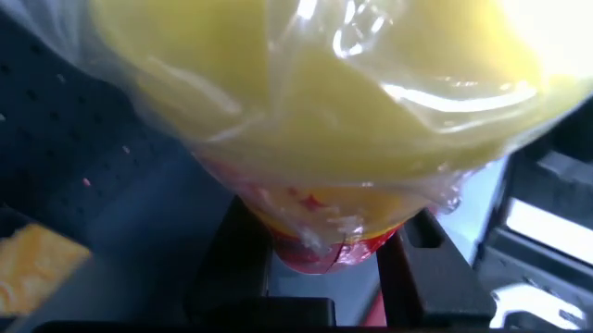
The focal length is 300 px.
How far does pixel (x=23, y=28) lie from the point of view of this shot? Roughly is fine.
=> 22 cm
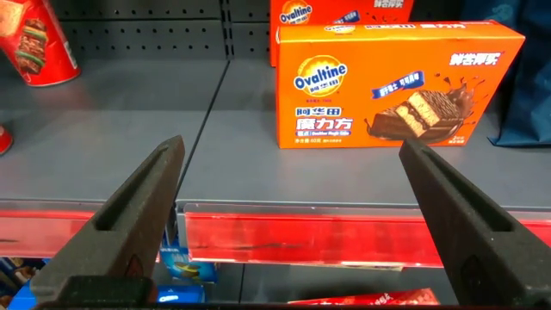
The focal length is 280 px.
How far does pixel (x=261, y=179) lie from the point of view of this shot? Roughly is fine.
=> 24 cm
